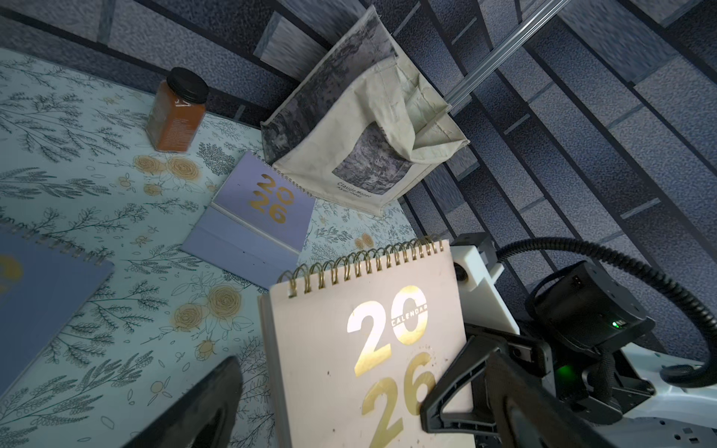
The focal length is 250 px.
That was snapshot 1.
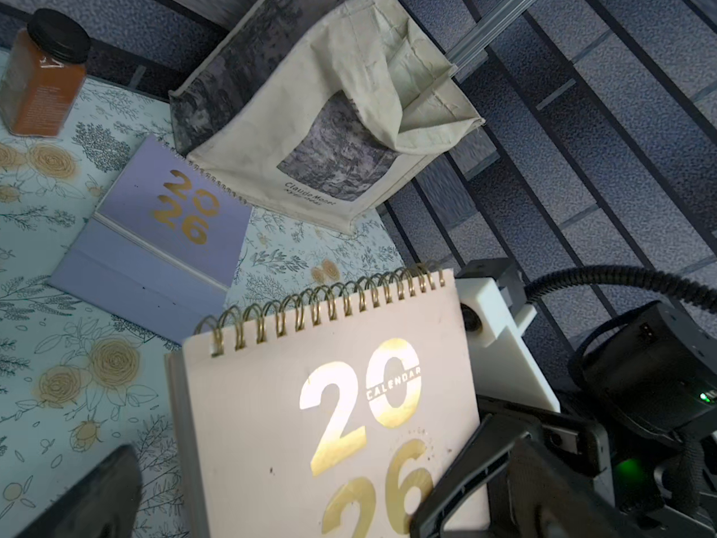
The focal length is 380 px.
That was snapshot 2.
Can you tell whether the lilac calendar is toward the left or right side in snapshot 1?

left

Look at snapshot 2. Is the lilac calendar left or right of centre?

left

